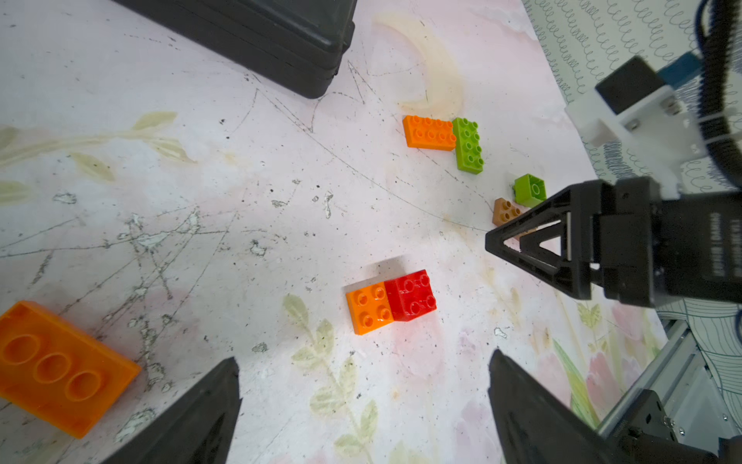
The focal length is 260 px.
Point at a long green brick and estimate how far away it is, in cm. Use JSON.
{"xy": [468, 145], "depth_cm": 31.3}
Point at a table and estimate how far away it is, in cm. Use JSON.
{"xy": [201, 201], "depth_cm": 18.6}
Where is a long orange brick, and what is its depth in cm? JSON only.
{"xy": [429, 132], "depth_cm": 28.7}
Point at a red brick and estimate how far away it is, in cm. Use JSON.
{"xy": [409, 295], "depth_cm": 20.6}
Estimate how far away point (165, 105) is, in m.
0.19
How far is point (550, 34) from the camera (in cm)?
55.6
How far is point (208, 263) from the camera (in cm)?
17.8
